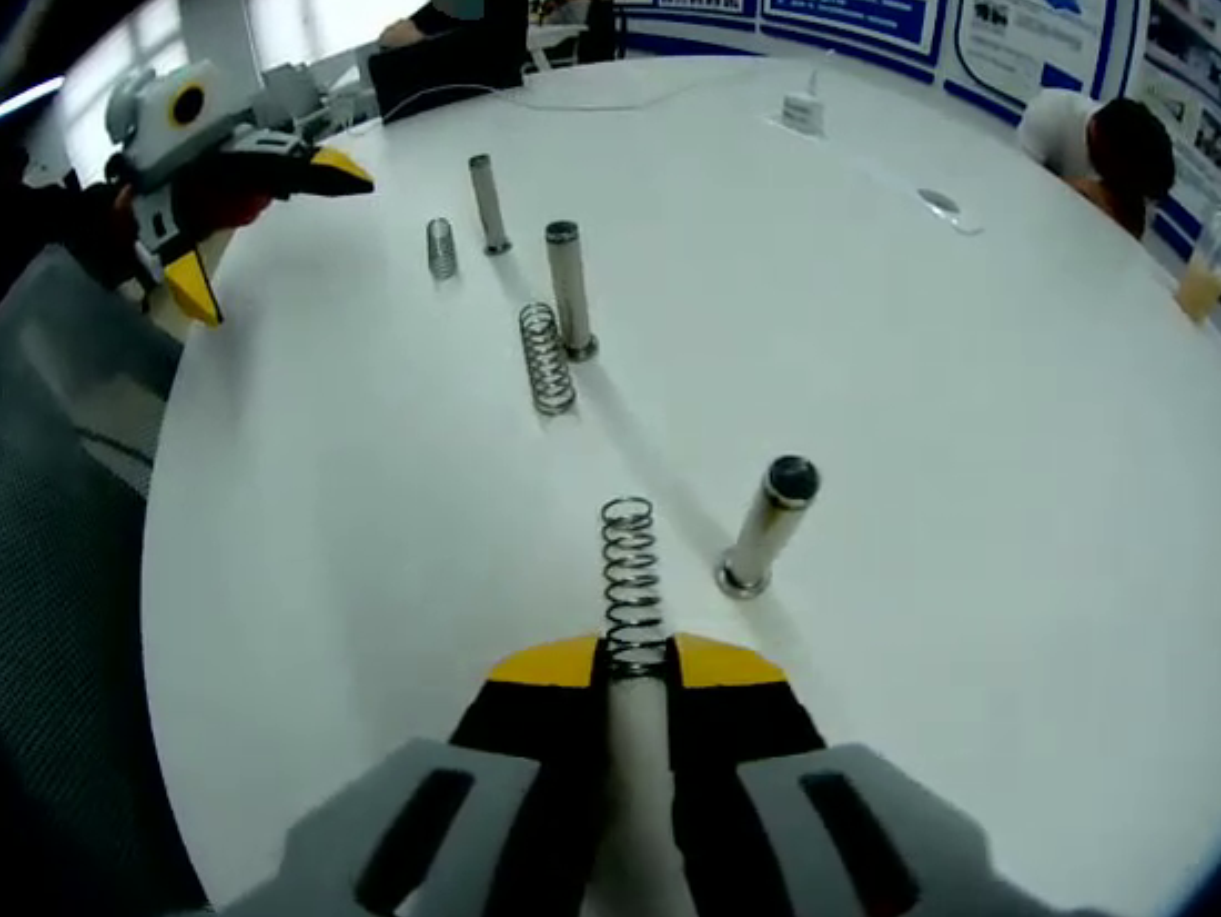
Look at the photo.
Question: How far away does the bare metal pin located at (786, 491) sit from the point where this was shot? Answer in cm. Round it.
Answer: Around 9 centimetres.

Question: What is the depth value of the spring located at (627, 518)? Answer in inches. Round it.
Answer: Roughly 6 inches from the viewpoint.

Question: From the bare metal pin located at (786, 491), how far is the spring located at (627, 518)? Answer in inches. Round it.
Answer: Just about 3 inches.

